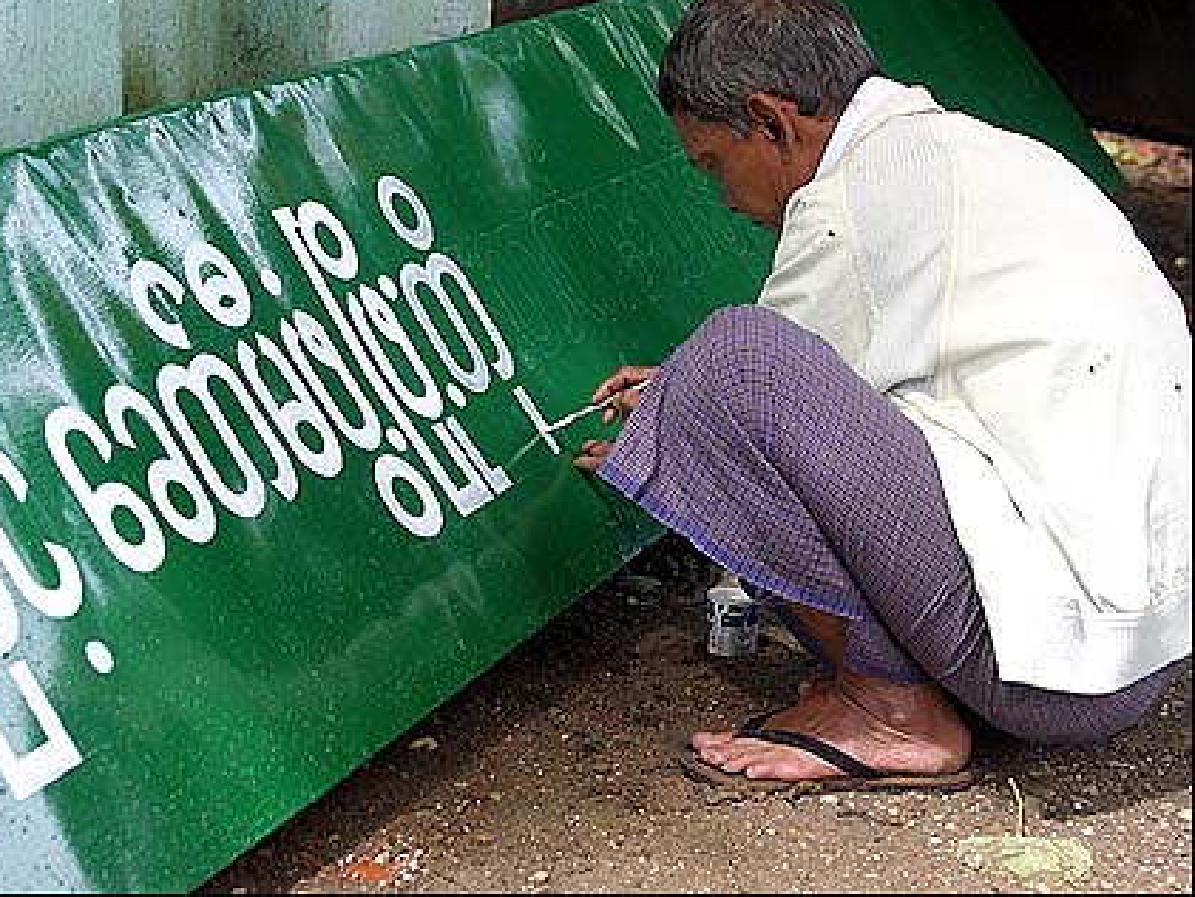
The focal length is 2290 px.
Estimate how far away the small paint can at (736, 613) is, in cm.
434.8
